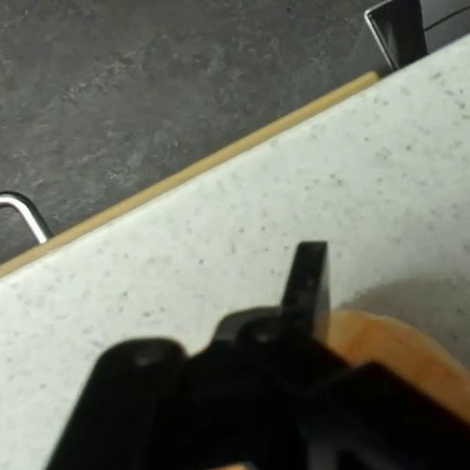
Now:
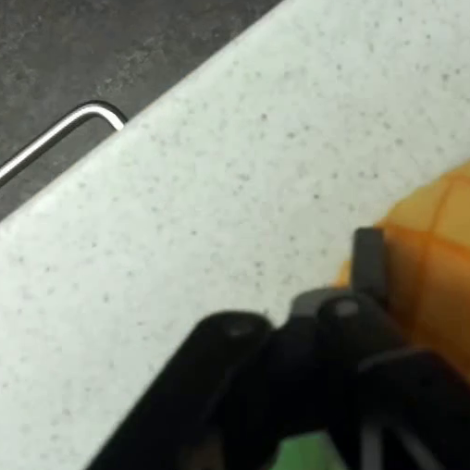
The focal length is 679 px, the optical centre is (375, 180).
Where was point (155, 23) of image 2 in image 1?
[139, 38]
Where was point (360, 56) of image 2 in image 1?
[222, 255]
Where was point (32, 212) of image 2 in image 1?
out of view
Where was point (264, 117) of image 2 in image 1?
[125, 294]
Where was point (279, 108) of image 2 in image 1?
[141, 289]
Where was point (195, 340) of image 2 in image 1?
on the gripper
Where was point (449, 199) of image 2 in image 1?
hidden
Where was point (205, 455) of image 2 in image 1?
on the gripper
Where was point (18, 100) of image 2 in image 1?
out of view
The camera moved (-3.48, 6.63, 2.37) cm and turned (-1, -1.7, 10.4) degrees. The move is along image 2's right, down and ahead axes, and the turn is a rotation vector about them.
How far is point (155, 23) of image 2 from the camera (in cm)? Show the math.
Same point in image 1: (139, 38)
Lens distortion: small
Without the rotation = (139, 38) rotated by (1, 1.7, -10.4) degrees = (138, 70)
Shift in y = 70 - 23 = 47 px
Pixels from centre = 70 - 180 = -110 px
Depth = (focal length * move down - pixels from centre * move ahead) / shift = (679 * 6.63 - (-110) * 2.37) / 47 = (4501.77 - (-260.7)) / 47 = 4762.47 / 47 = 101.3 cm
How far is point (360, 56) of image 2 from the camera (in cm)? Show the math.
Same point in image 1: (222, 255)
Lens distortion: small
Without the rotation = (222, 255) rotated by (1, 1.7, -10.4) degrees = (258, 267)
Shift in y = 267 - 56 = 211 px
Pixels from centre = 267 - 180 = 87 px
Depth = (focal length * move down - pixels from centre * move ahead) / shift = (679 * 6.63 - 87 * 2.37) / 211 = (4501.77 - 206.19) / 211 = 4295.58 / 211 = 20.4 cm
